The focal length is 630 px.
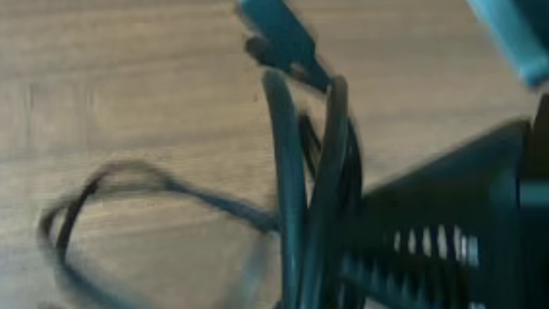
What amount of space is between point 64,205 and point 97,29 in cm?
12.0

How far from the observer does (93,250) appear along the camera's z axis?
1.263 feet

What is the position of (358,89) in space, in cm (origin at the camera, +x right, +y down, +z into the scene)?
(6.1, -4.7, 45.2)

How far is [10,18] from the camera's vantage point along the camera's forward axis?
0.412 meters

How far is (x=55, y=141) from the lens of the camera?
39.7 cm

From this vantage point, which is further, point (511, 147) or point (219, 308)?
point (219, 308)

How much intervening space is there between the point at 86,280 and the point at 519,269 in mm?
289

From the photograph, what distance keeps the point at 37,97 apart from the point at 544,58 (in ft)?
1.117

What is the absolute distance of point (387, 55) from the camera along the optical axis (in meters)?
0.466

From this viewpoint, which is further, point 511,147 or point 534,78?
point 511,147

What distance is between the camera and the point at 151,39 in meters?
0.429

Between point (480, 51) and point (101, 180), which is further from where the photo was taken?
point (480, 51)

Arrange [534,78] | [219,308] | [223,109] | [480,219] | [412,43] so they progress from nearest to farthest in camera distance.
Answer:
[534,78], [480,219], [219,308], [223,109], [412,43]

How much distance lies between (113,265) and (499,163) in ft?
0.918

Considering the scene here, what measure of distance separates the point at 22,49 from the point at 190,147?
12.5 cm

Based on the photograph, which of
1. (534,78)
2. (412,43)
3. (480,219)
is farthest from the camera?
(412,43)

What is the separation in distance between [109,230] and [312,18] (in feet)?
0.682

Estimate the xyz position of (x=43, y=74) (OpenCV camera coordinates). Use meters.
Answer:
(-0.148, -0.052, 0.407)

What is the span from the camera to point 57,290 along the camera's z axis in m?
0.375

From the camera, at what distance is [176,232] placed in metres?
0.398

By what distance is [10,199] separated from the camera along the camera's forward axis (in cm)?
38.3

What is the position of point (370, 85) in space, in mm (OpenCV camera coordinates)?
(70, -51, 456)

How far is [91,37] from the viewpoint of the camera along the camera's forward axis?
0.420 m
